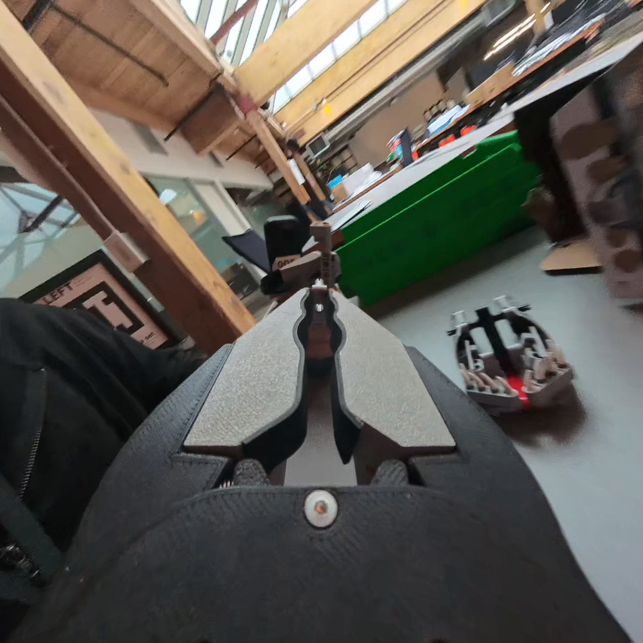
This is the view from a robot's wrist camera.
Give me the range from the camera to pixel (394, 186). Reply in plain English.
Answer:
Roughly 102.4 cm from the viewpoint.
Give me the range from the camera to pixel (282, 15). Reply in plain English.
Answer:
Roughly 465.9 cm from the viewpoint.
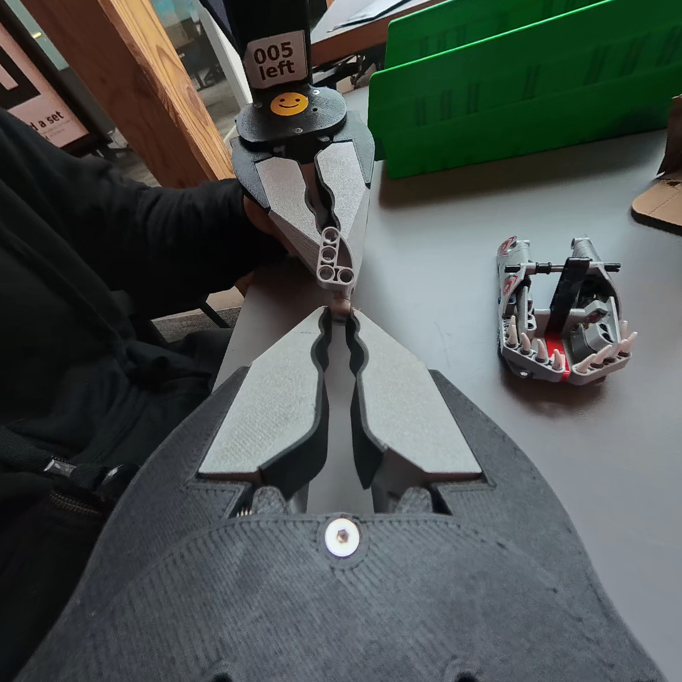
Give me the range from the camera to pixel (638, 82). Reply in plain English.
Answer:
Roughly 23.9 cm from the viewpoint.
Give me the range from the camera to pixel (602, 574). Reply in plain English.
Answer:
Roughly 11.8 cm from the viewpoint.
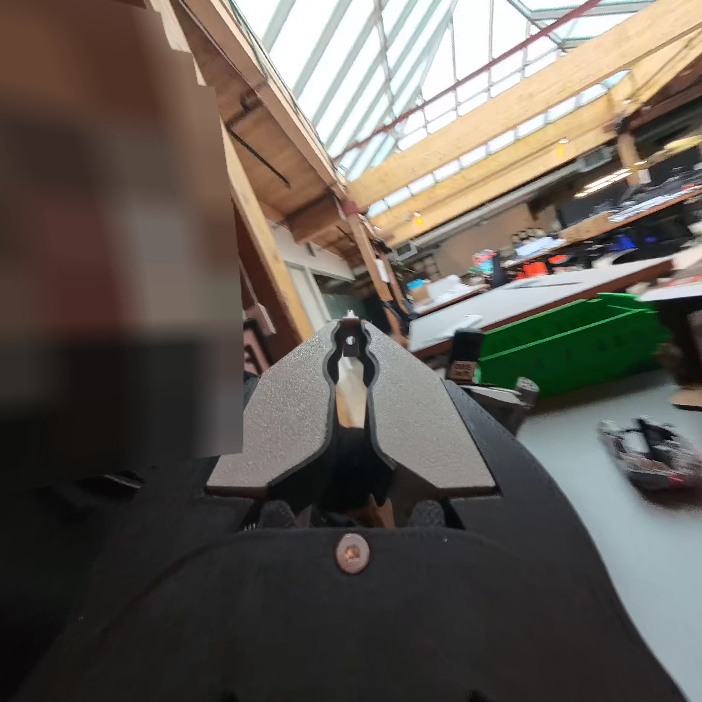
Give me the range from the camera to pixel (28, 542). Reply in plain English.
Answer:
Roughly 19.7 cm from the viewpoint.
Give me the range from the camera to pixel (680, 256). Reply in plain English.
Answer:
Roughly 155.7 cm from the viewpoint.
